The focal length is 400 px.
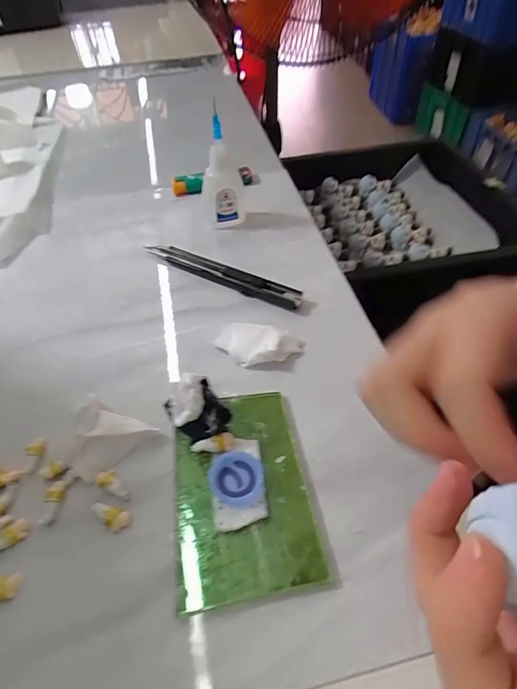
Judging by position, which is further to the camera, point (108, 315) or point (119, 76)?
point (119, 76)

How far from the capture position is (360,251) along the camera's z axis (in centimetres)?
57.1

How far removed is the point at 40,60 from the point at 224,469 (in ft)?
2.948

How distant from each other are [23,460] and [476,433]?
0.219 m

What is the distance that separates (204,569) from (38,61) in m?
0.938

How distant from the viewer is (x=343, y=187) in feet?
2.155

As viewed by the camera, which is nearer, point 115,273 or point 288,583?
point 288,583

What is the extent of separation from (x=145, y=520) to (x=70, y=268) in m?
0.225

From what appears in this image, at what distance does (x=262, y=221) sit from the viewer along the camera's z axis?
0.361m

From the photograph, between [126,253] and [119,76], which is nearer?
[126,253]

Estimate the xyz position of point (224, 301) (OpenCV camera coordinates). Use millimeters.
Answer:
(-25, -32, 298)

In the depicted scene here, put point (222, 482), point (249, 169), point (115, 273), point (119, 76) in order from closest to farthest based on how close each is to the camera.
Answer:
point (222, 482), point (115, 273), point (249, 169), point (119, 76)

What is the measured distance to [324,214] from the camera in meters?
0.625

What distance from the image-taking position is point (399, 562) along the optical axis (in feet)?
0.594

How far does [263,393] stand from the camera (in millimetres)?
242

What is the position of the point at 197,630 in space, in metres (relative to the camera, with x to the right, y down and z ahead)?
(-0.025, 0.119, 0.169)

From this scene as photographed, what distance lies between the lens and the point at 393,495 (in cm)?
19.8

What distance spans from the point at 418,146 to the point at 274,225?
17.68 inches

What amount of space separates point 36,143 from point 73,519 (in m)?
0.443

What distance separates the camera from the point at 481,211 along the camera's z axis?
613 mm

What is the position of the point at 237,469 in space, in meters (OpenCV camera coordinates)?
(-0.011, 0.065, 0.209)

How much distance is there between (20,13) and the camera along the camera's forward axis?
2.501ft

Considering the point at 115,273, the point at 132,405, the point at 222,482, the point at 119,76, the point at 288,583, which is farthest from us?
the point at 119,76
